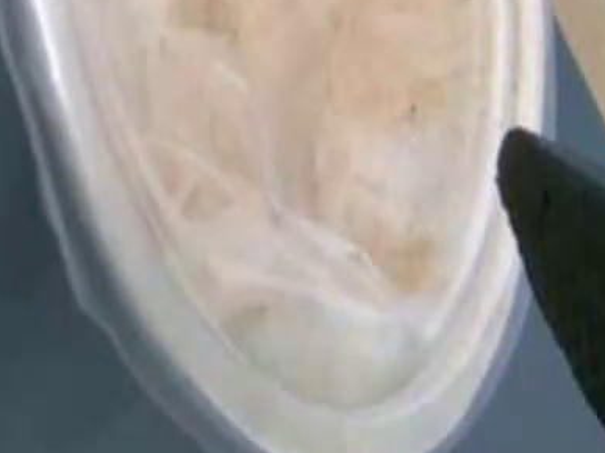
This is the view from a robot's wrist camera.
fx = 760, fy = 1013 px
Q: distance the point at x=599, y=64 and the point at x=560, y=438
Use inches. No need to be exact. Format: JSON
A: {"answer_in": 6}
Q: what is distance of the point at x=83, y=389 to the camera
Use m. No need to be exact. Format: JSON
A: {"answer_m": 0.17}
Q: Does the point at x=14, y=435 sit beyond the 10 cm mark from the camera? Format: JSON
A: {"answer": true}
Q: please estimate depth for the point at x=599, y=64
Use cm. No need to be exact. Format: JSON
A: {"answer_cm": 42}
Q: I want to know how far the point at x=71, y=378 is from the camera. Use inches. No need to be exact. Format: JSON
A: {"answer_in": 7}
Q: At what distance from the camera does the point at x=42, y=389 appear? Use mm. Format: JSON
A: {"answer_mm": 165}
